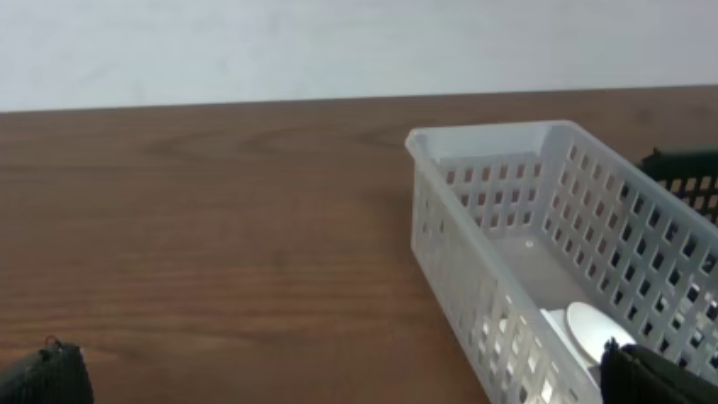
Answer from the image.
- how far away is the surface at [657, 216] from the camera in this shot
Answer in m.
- Depth: 0.322 m.
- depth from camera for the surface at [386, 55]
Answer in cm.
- Somewhere near 61.3 cm.
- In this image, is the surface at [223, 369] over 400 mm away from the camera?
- No
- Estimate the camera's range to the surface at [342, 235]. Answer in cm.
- Its depth is about 41.4 cm.
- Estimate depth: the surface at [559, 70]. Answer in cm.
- The depth is 67.7 cm.
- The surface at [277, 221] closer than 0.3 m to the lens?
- No
